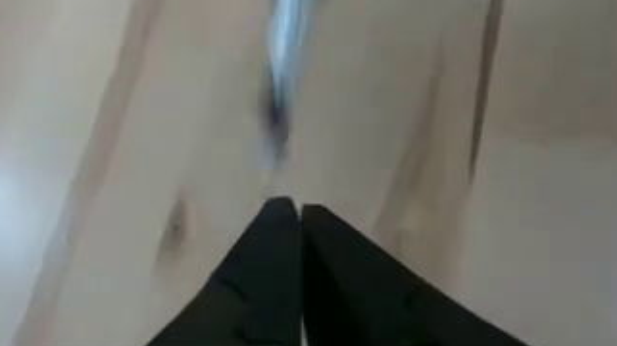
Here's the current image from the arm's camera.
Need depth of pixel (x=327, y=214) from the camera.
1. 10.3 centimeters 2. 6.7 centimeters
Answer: 1
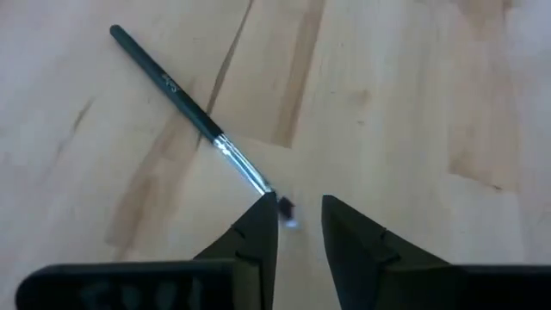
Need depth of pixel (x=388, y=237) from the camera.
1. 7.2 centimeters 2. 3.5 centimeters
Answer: 1
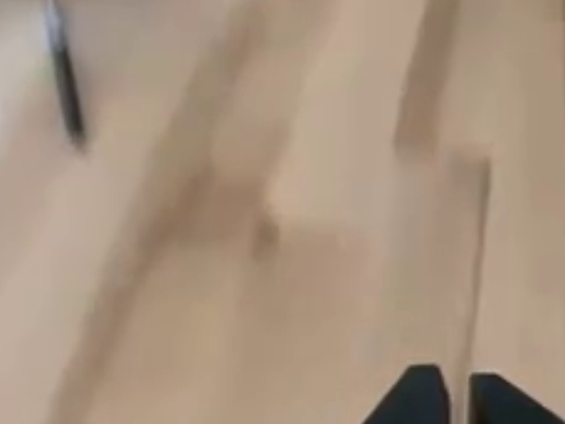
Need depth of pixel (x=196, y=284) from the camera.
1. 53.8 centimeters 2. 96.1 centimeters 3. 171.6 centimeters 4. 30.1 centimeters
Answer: 4
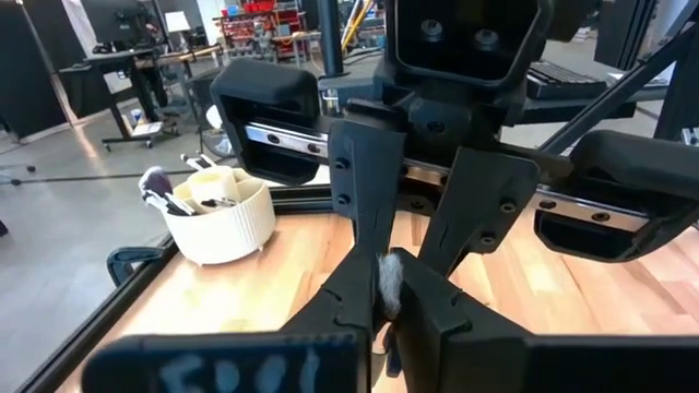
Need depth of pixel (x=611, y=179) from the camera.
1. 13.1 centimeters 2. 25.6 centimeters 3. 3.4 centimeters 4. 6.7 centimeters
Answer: 1
